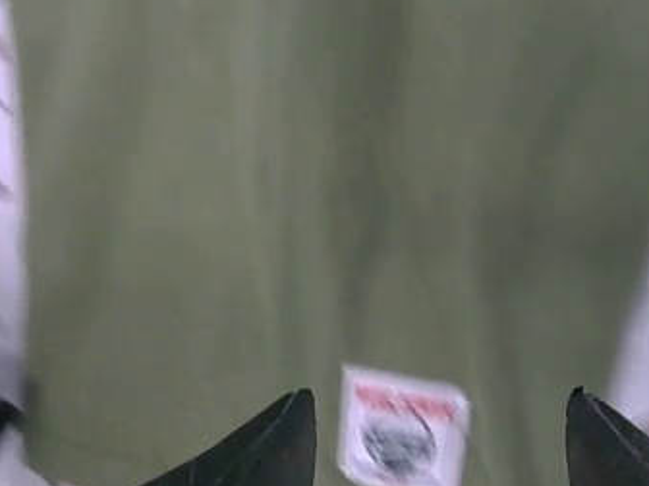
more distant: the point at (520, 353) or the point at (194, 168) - The point at (194, 168).
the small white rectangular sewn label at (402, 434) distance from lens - 25 centimeters.
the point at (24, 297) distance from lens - 33 centimeters.
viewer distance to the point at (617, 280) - 20 centimeters.
